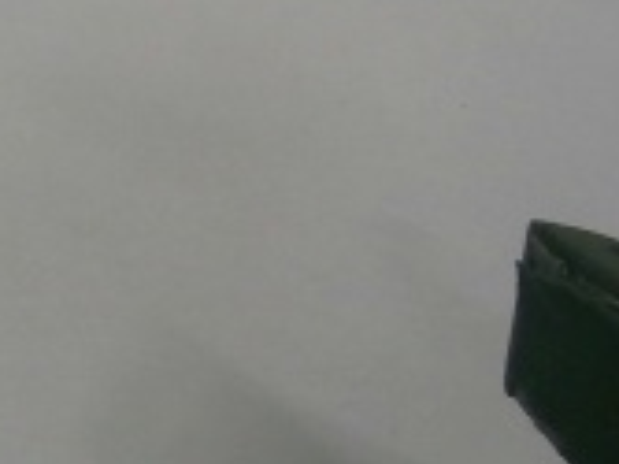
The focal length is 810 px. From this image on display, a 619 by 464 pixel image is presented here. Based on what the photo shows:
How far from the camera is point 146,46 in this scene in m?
0.183

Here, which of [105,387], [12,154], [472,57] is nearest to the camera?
[105,387]

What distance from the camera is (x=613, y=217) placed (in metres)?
0.177

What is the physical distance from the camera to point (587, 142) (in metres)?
0.187

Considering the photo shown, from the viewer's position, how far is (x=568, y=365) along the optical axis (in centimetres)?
9.5

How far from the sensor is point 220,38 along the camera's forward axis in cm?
18.8

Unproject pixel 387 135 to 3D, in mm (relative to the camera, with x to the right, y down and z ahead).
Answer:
(16, -21, 179)

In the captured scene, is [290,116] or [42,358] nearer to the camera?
[42,358]

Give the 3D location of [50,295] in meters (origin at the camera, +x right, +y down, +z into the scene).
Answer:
(-0.049, 0.012, 0.145)

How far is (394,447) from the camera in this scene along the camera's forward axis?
0.142 metres

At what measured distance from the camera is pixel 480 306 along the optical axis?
0.525 feet

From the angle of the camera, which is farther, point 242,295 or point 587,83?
point 587,83

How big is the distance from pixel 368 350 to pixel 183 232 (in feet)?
0.137

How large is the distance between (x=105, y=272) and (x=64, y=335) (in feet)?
0.049

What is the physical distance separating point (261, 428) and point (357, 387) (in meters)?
0.019

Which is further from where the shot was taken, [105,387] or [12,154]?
[12,154]

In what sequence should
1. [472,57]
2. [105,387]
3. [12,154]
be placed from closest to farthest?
[105,387]
[12,154]
[472,57]

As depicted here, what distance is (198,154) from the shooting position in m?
0.169

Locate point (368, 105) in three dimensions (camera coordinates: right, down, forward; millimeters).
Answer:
(12, -28, 183)

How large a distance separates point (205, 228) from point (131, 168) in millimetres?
21

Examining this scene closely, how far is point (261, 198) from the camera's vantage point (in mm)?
165
